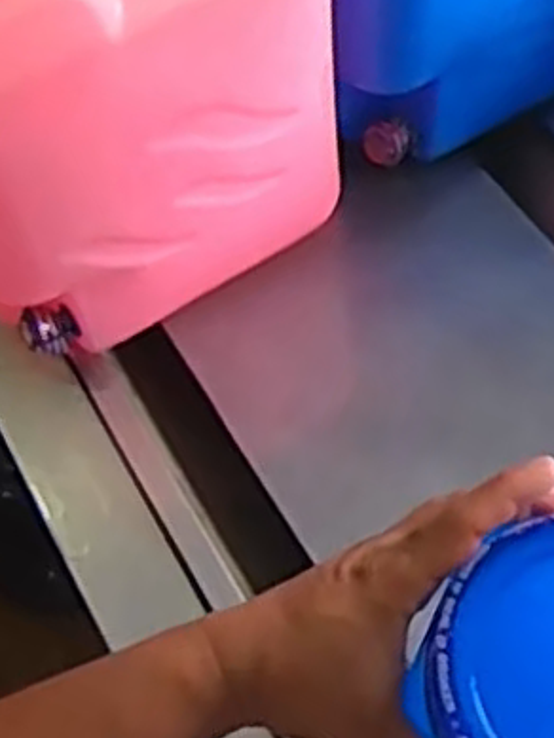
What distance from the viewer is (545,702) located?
1.333ft

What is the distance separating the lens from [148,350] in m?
0.95

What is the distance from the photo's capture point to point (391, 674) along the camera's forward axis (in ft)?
1.43

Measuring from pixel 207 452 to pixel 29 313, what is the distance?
0.18 meters

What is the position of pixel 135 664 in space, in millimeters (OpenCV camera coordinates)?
(-57, 118, 457)

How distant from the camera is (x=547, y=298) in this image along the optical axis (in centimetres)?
96.2

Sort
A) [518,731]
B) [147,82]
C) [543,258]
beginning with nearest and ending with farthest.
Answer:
[518,731] → [147,82] → [543,258]

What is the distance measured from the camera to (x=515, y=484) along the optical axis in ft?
1.47

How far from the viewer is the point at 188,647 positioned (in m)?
0.46

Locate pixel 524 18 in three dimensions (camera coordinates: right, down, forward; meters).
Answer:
(0.200, -0.284, 0.903)

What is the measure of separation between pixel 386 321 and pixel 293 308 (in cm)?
8.1

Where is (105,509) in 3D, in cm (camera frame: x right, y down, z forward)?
(-13.7, 11.1, 89.7)

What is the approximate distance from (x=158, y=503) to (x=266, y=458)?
3.67 inches

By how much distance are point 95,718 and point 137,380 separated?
524mm

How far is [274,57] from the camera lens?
76.5cm

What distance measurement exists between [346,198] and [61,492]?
1.168 ft

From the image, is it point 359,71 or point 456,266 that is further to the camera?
point 456,266

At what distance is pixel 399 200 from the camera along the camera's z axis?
1006 millimetres

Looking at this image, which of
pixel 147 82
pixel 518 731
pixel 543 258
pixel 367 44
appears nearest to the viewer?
pixel 518 731

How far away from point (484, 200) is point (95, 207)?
0.39 m

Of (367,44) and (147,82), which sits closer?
(147,82)

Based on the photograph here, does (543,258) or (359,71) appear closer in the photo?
(359,71)

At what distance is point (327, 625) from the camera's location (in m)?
0.44
